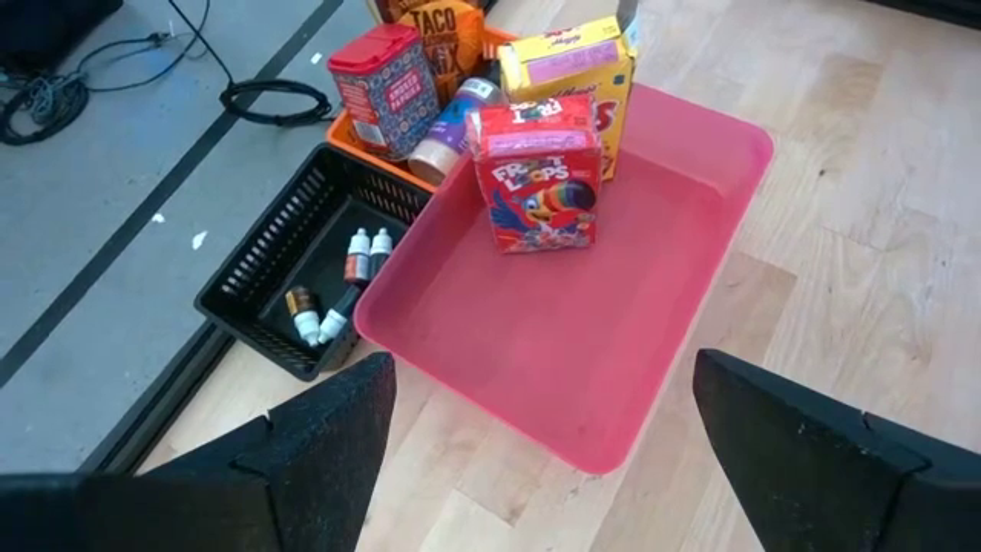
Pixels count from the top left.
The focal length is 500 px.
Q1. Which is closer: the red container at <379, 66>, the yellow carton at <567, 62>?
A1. yellow carton

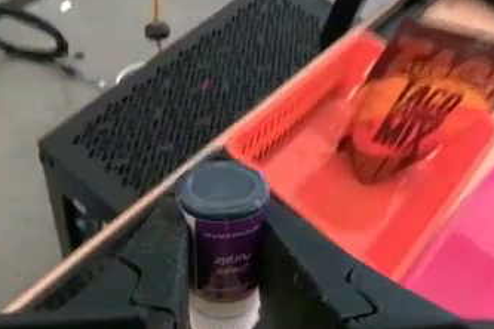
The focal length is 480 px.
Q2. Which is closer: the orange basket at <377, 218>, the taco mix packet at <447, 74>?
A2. taco mix packet

